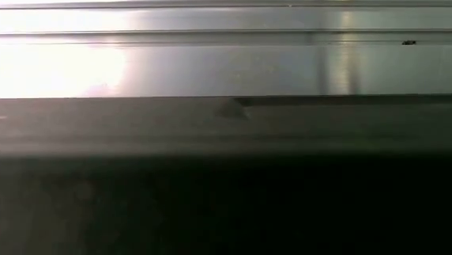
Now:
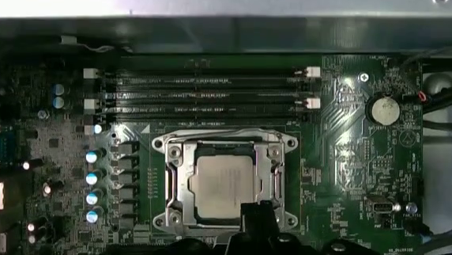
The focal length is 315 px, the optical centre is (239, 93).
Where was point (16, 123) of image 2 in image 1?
out of view
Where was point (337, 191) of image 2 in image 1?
out of view
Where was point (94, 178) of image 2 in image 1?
out of view
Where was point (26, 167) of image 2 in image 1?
out of view
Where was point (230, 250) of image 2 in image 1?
on the gripper
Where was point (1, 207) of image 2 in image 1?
out of view
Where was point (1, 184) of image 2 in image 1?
out of view
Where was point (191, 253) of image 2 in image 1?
on the gripper
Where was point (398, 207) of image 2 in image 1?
out of view
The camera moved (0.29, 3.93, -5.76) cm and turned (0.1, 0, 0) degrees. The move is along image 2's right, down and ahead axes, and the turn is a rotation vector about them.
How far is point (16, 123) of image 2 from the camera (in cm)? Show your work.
Same point in image 1: out of view, so can't triangulate
Depth ~ 22.0 cm
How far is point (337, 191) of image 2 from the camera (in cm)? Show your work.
Same point in image 1: out of view, so can't triangulate
Depth ~ 22.4 cm
